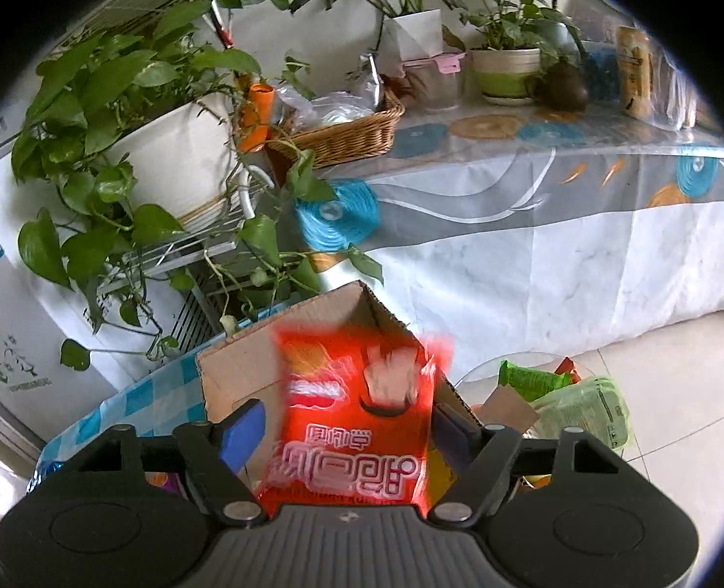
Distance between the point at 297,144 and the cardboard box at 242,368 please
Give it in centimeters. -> They're about 28.9 centimeters apart.
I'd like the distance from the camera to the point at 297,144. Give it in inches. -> I'd say 17.5 inches.
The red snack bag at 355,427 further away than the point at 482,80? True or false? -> False
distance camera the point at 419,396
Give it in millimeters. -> Close to 122 millimeters.
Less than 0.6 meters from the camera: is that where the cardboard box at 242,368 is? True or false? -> True
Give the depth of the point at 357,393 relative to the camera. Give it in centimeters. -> Its depth is about 12.2 centimeters.
